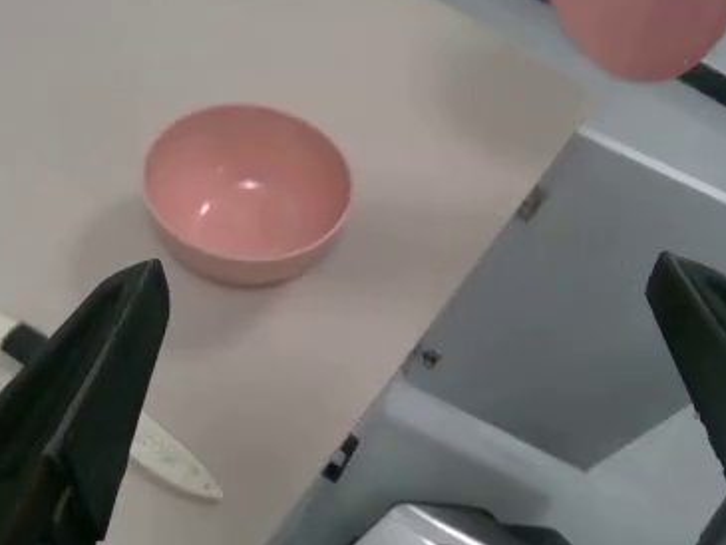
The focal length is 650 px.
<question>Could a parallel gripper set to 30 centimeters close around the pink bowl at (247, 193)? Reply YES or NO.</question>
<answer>YES</answer>
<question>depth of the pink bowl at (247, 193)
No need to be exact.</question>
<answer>Maybe 19 inches.</answer>
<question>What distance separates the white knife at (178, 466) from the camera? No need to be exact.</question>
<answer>Somewhere near 15 inches.</answer>
